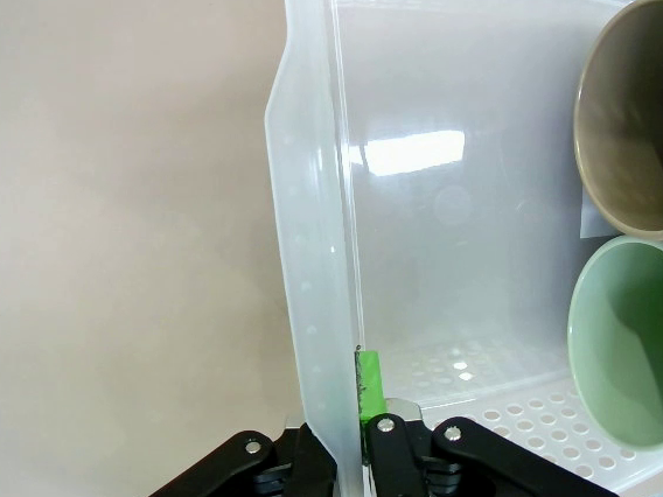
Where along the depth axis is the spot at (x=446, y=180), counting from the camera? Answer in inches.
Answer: 6.8 inches
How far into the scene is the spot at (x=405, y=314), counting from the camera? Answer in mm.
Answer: 195 millimeters
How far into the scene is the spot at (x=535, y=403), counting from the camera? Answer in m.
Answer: 0.191 meters
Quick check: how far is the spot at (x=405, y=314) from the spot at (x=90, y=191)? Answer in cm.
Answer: 16.3 centimeters
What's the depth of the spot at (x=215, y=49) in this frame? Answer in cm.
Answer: 16.2 centimeters
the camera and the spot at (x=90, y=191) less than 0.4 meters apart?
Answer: yep
